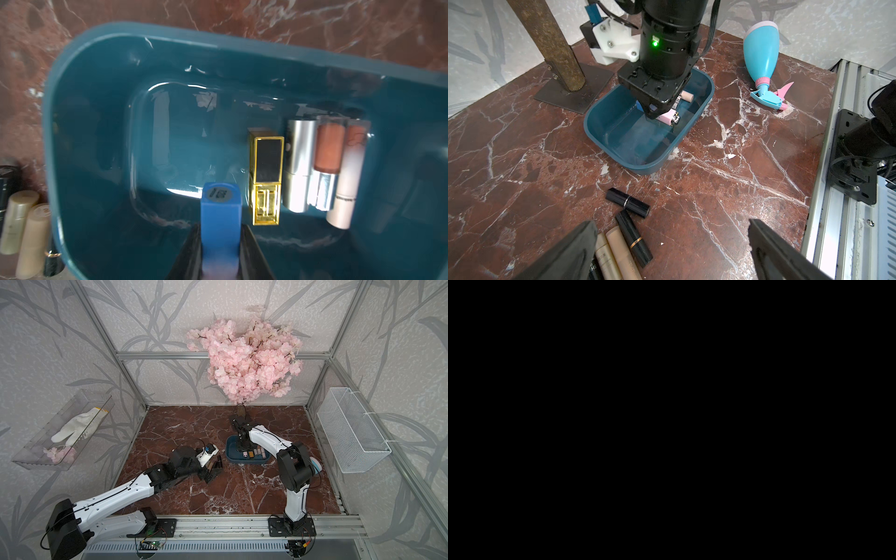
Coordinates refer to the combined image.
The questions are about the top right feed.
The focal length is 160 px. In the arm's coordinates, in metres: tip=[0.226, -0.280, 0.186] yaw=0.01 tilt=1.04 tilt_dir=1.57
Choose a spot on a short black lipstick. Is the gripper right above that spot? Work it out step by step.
Short black lipstick: pixel (627, 202)
Going straight down, the gripper lands at: (669, 239)
Error right in the picture ≈ -0.068 m
Error up in the picture ≈ 0.048 m
Picture right, in the arm's axes = (cos(yaw), sin(yaw)) = (cos(0.01), sin(0.01)) = (1.000, 0.010)
Picture up, in the arm's axes = (-sin(yaw), cos(yaw)) = (-0.010, 1.000)
Move = error right × picture right + error up × picture up = -0.068 × (1.000, 0.010) + 0.048 × (-0.010, 1.000) = (-0.068, 0.047) m
Goal = tip + move = (0.226, -0.280) + (-0.068, 0.047) = (0.158, -0.233) m
Distance to move = √((-0.068)² + 0.047²) = 0.083 m
Lined up (within 0.02 m)? 0.083 ≥ 0.02, so no
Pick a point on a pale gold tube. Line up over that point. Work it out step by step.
Pale gold tube: pixel (606, 256)
Going straight down, the gripper lands at: (669, 239)
Error right in the picture ≈ -0.089 m
Error up in the picture ≈ -0.020 m
Picture right, in the arm's axes = (cos(yaw), sin(yaw)) = (cos(0.01), sin(0.01)) = (1.000, 0.010)
Picture up, in the arm's axes = (-sin(yaw), cos(yaw)) = (-0.010, 1.000)
Move = error right × picture right + error up × picture up = -0.089 × (1.000, 0.010) + (-0.020) × (-0.010, 1.000) = (-0.089, -0.021) m
Goal = tip + move = (0.226, -0.280) + (-0.089, -0.021) = (0.137, -0.301) m
Distance to move = √((-0.089)² + (-0.021)²) = 0.091 m
Already lined up (within 0.02 m)? 0.091 ≥ 0.02, so no
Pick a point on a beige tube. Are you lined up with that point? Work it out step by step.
Beige tube: pixel (621, 254)
Going straight down, the gripper lands at: (669, 239)
Error right in the picture ≈ -0.068 m
Error up in the picture ≈ -0.017 m
Picture right, in the arm's axes = (cos(yaw), sin(yaw)) = (cos(0.01), sin(0.01)) = (1.000, 0.010)
Picture up, in the arm's axes = (-sin(yaw), cos(yaw)) = (-0.010, 1.000)
Move = error right × picture right + error up × picture up = -0.068 × (1.000, 0.010) + (-0.017) × (-0.010, 1.000) = (-0.068, -0.018) m
Goal = tip + move = (0.226, -0.280) + (-0.068, -0.018) = (0.158, -0.298) m
Distance to move = √((-0.068)² + (-0.018)²) = 0.070 m
Lined up (within 0.02 m)? 0.070 ≥ 0.02, so no
